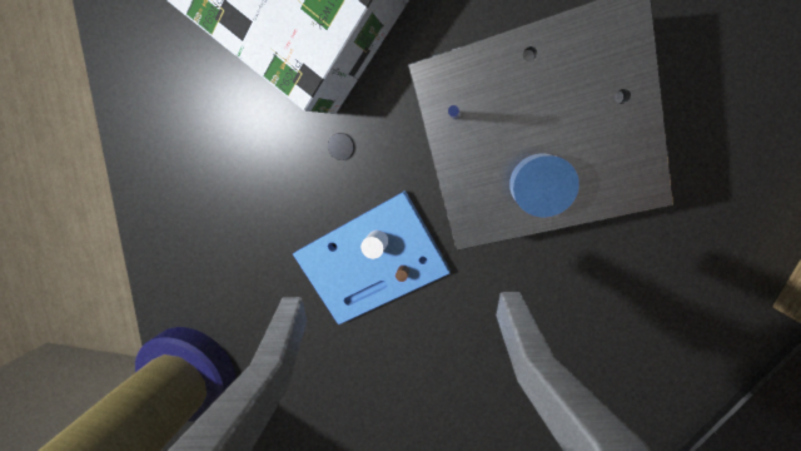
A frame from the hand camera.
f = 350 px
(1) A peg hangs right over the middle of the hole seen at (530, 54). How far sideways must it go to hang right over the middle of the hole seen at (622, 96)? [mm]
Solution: 46
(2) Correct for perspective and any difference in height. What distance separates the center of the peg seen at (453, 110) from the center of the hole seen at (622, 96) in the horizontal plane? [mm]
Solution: 75
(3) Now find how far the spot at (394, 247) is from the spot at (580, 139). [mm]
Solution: 139
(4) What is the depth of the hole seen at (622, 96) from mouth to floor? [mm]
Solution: 8
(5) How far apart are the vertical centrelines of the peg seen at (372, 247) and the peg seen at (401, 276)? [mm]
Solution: 30
